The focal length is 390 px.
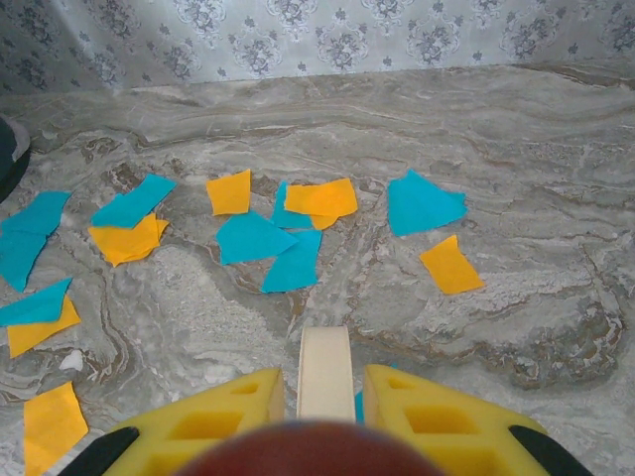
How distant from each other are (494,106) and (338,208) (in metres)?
0.239

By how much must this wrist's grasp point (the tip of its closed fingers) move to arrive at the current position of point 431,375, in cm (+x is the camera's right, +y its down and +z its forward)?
(8.4, 6.8, 19.8)

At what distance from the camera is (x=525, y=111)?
1.476 ft

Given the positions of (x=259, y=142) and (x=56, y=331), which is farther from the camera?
(x=259, y=142)

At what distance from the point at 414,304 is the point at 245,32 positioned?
40.8 cm

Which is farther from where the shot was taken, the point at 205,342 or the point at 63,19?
the point at 63,19

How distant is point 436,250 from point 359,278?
0.075m

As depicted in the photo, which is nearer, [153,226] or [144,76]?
[153,226]

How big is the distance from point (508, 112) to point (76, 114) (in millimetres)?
582

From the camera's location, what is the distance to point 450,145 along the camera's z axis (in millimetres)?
431

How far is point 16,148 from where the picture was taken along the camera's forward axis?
0.491m

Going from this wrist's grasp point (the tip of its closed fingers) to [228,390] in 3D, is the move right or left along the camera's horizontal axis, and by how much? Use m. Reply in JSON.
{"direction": "left", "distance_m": 0.019}

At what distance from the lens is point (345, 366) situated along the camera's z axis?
0.337 feet

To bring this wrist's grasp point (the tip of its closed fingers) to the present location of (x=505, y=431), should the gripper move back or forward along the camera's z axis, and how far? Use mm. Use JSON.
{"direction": "back", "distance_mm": 33}

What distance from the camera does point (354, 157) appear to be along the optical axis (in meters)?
0.437

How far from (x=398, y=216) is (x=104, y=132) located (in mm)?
414

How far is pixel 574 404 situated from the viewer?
0.269m

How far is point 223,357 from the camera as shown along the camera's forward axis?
12.54 inches

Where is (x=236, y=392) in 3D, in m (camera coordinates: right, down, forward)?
(-0.017, 0.031, 0.078)

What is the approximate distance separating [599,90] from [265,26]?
1.361ft

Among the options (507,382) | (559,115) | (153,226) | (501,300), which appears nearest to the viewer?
(507,382)

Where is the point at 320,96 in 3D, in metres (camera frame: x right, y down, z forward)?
(0.003, -0.188, 0.512)

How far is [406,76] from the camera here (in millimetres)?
516

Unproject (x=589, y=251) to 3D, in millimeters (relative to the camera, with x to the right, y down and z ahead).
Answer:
(237, 11, 336)

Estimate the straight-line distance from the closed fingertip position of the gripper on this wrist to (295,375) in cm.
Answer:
22.3

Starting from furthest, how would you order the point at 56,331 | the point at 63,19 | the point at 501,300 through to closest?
the point at 63,19, the point at 56,331, the point at 501,300

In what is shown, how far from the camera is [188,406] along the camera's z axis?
0.238 feet
